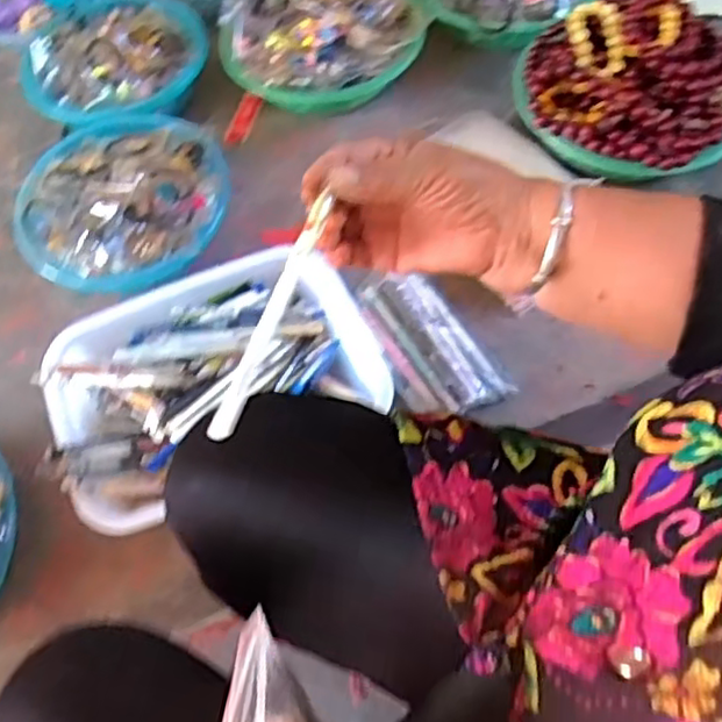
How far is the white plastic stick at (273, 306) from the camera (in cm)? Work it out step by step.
Opposite edges: (328, 192), (216, 441)
Actual span ≈ 13.2 cm
Apparent span = √((328 - 216)² + (441 - 192)²) = 273 px
Focal length ≈ 750 px
Distance = focal length × actual span / apparent span = 750 × 13.2 / 273 = 36.3 cm
